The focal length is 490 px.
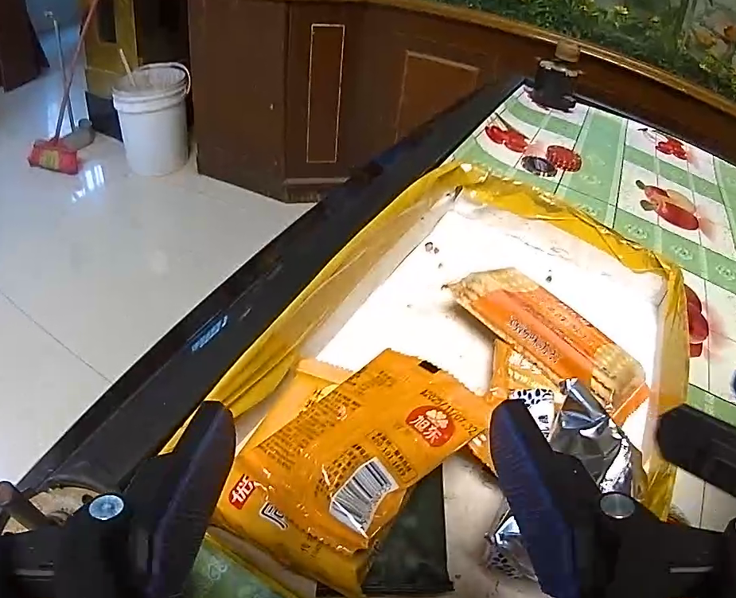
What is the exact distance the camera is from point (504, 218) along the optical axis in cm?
34.5

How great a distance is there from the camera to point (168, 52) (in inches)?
69.13

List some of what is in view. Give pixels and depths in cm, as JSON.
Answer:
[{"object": "shallow yellow-taped white tray", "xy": [676, 308], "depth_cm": 26.9}, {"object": "orange snack packet", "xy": [362, 459], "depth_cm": 16.8}]

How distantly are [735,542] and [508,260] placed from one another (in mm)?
283

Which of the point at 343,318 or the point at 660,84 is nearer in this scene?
the point at 343,318

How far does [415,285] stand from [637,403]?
5.97 inches

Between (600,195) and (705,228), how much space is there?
127 millimetres

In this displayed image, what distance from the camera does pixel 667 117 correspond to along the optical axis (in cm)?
108.3

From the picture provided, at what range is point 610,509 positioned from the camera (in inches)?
2.89

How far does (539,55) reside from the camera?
3.807 ft

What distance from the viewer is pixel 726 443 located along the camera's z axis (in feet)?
0.348

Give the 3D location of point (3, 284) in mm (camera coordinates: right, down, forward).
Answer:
(-1186, -35, 1279)

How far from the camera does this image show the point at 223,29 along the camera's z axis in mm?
1359

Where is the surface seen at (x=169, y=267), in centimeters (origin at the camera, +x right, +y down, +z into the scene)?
(-60.6, -9.2, 141.8)

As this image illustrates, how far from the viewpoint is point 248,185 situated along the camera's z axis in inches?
67.71

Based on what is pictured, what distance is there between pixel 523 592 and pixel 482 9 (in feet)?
4.596

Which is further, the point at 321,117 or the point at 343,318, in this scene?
the point at 321,117

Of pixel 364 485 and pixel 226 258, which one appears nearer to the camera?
pixel 364 485
